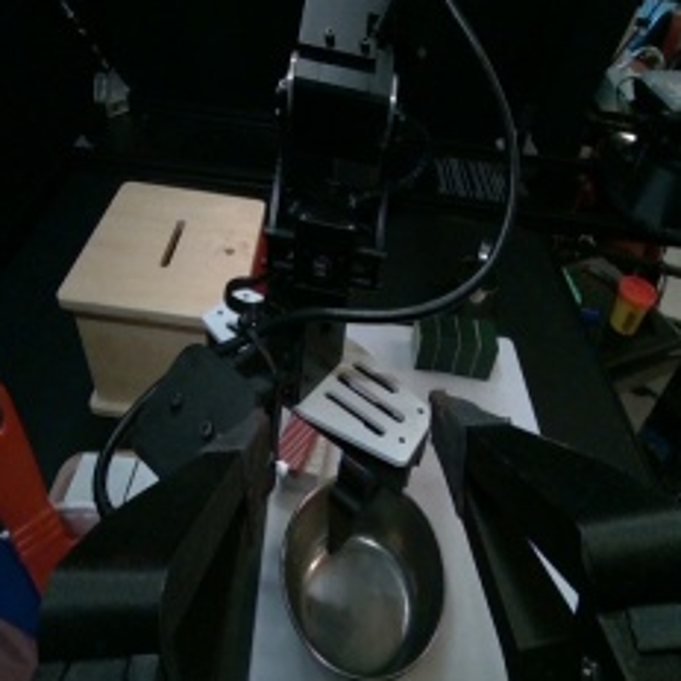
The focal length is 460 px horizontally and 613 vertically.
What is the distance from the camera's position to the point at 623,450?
445mm

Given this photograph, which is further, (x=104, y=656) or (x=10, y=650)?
(x=10, y=650)

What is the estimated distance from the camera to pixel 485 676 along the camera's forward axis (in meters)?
0.315

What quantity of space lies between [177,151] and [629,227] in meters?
0.690

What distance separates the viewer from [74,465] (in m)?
0.357

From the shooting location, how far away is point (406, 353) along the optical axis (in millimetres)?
487

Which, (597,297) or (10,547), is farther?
(597,297)

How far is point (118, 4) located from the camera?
66.4 centimetres

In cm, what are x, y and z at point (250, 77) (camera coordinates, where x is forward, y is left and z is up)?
(72.8, 14.1, 31.1)

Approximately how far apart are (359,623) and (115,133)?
0.630 metres

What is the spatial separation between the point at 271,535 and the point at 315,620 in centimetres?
6.2

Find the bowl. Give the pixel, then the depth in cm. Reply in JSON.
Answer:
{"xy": [362, 588], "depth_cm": 33.7}

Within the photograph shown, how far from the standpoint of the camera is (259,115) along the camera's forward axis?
0.752 meters

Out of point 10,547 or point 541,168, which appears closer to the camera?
point 10,547

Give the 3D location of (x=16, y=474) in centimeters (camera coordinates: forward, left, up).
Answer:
(21.1, 15.0, -4.7)

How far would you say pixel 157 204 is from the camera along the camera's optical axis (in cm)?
42.1

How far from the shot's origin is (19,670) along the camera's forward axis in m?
0.234

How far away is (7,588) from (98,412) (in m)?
0.196
